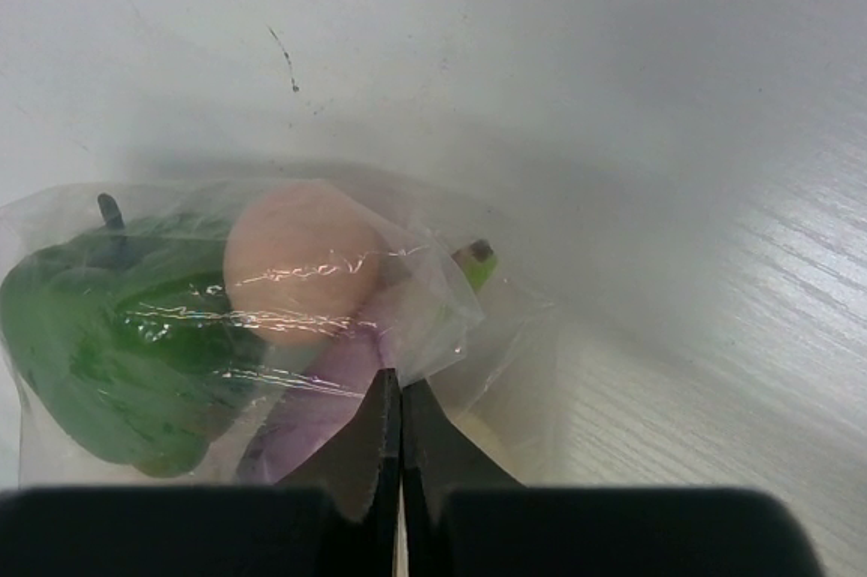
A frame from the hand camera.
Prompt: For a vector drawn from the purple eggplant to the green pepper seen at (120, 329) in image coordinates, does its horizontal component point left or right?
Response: left

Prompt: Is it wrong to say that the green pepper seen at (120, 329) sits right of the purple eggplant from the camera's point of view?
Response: yes

